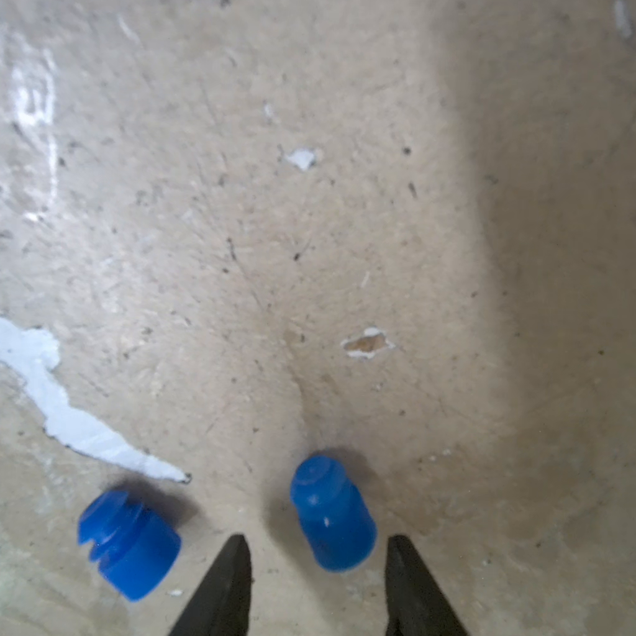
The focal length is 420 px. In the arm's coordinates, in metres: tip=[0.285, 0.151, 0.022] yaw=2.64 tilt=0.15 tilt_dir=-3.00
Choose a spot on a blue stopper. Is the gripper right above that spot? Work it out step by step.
Blue stopper: pixel (338, 523)
Spot straight below the gripper: (319, 560)
Gap right in the picture ≈ 0.004 m
Gap up in the picture ≈ 0.010 m
Picture right, in the arm's axes = (cos(yaw), sin(yaw)) = (cos(2.64), sin(2.64)) = (-0.877, 0.481)
Picture up, in the arm's axes = (-sin(yaw), cos(yaw)) = (-0.481, -0.877)
Move = gap right × picture right + gap up × picture up = 0.004 × (-0.877, 0.481) + 0.010 × (-0.481, -0.877) = (-0.008, -0.007) m
New position = tip + move = (0.285, 0.151) + (-0.008, -0.007) = (0.277, 0.144) m
Distance to move = √((-0.008)² + (-0.007)²) = 0.011 m
Lined up (within 0.02 m)? 0.011 < 0.02, so yes
